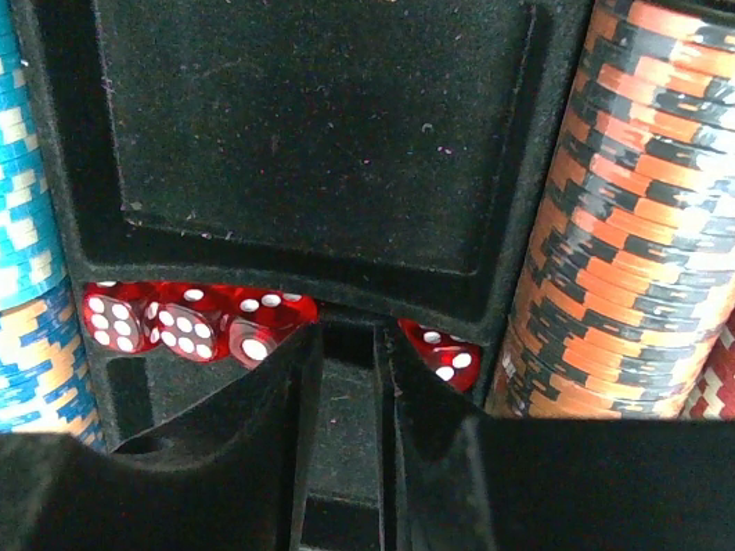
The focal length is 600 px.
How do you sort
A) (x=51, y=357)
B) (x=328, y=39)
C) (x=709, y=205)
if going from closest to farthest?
(x=709, y=205), (x=328, y=39), (x=51, y=357)

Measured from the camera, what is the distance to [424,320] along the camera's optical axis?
141 mm

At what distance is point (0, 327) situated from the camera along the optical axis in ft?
0.44

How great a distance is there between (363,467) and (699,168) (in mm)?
142

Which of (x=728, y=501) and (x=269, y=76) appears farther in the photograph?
(x=269, y=76)

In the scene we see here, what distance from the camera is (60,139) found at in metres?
0.12

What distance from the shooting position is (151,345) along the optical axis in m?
0.15

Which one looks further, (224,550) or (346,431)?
(346,431)

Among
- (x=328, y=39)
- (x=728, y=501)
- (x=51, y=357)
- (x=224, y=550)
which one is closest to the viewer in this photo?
(x=728, y=501)

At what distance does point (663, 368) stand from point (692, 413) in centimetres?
3.5

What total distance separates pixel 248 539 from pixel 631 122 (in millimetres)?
81

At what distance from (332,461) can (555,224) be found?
0.12 meters

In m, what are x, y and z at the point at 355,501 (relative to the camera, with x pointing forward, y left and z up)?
(0.204, 0.004, -0.076)

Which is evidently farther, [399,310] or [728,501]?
[399,310]

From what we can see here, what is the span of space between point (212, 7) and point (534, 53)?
66mm

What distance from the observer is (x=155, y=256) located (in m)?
0.15

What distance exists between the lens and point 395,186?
0.458 ft

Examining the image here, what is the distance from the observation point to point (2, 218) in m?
0.12

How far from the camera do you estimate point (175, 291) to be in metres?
0.15

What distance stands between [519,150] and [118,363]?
120 millimetres

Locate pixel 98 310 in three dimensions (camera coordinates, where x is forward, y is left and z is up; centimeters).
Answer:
(14.5, 6.5, -0.8)

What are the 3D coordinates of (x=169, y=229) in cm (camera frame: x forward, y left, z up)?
(15.5, 5.1, 1.2)

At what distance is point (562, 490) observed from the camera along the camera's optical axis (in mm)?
32
